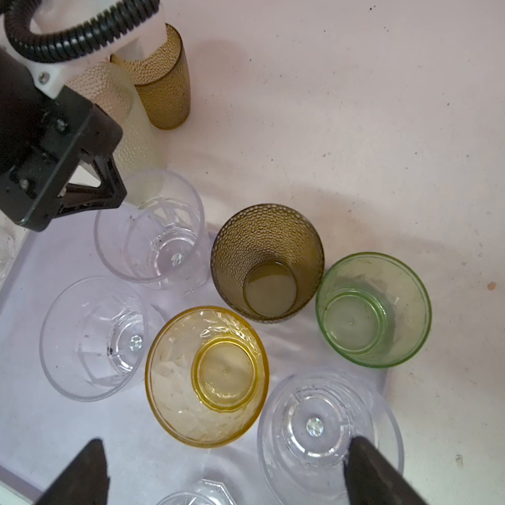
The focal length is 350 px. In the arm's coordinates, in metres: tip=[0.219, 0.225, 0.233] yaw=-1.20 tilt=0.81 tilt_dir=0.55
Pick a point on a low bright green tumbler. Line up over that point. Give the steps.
Low bright green tumbler: pixel (373, 300)
Spot straight below the gripper: (254, 416)
Offset right in the picture ≈ 0.099 m
Offset up in the picture ≈ 0.081 m
Picture right, in the arm's axes = (cos(yaw), sin(yaw)) = (cos(-1.20), sin(-1.20)) = (0.362, -0.932)
Picture up, in the arm's axes = (-sin(yaw), cos(yaw)) = (0.932, 0.362)
Move = offset right × picture right + offset up × picture up = 0.099 × (0.362, -0.932) + 0.081 × (0.932, 0.362) = (0.111, -0.063) m
New position = tip + move = (0.219, 0.225) + (0.111, -0.063) = (0.330, 0.162) m
Distance to move = √(0.111² + (-0.063)²) = 0.128 m
Lined up to begin with (within 0.02 m)? 0.128 ≥ 0.02, so no
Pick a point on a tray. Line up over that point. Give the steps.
Tray: pixel (16, 426)
Spot straight below the gripper: (254, 416)
Offset right in the picture ≈ -0.236 m
Offset up in the picture ≈ -0.017 m
Picture right, in the arm's axes = (cos(yaw), sin(yaw)) = (cos(-1.20), sin(-1.20)) = (0.362, -0.932)
Picture up, in the arm's axes = (-sin(yaw), cos(yaw)) = (0.932, 0.362)
Move = offset right × picture right + offset up × picture up = -0.236 × (0.362, -0.932) + (-0.017) × (0.932, 0.362) = (-0.101, 0.214) m
New position = tip + move = (0.219, 0.225) + (-0.101, 0.214) = (0.118, 0.439) m
Distance to move = √((-0.101)² + 0.214²) = 0.237 m
Lined up to begin with (within 0.02 m)? 0.237 ≥ 0.02, so no
